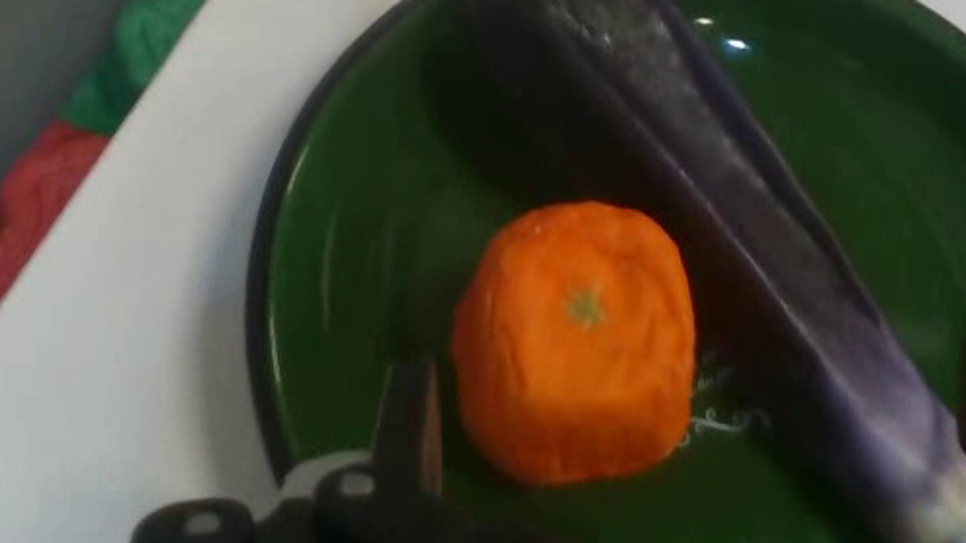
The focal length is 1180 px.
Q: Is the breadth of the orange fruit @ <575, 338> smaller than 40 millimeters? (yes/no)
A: No.
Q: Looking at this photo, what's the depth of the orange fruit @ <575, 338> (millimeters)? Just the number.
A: 257
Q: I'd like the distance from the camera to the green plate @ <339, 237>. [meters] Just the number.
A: 0.300
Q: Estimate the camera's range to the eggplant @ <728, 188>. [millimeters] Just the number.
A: 288
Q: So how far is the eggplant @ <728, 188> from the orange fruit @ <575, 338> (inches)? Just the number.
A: 2.4
